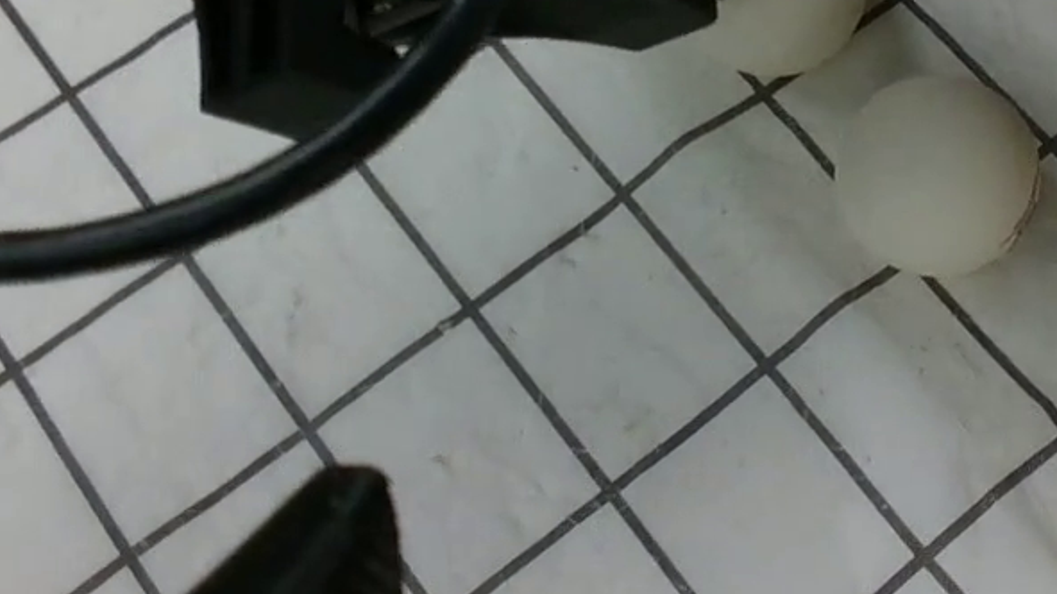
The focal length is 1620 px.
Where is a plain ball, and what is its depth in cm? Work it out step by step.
Pixel: (936, 154)
Endpoints: (852, 125), (1024, 228)
Apparent size = sqrt((1024 - 852)^2 + (228 - 125)^2) = 200 px
True size ≈ 3.8 cm
Distance from the camera = focal length * true size / apparent size = 1620 * 3.8 / 200 = 30.8 cm
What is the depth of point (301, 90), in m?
0.219
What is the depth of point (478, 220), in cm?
34.0
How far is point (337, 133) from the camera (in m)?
0.178
